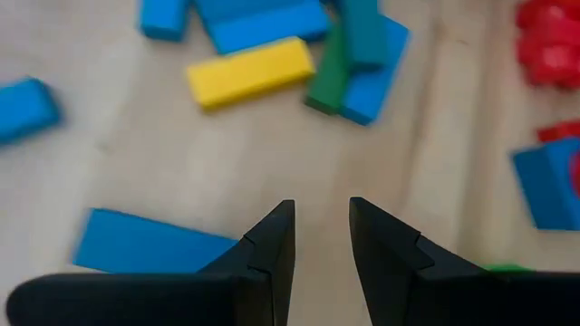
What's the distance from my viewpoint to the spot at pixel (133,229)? Estimated at 15.2 centimetres.
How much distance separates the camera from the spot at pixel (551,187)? Estimated at 19.7 centimetres.
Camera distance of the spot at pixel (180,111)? It's 18.1 centimetres away.
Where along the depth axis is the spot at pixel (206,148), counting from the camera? That's 18.1 centimetres.
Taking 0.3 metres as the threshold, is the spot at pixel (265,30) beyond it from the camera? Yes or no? No.
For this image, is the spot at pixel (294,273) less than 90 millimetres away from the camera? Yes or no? No.
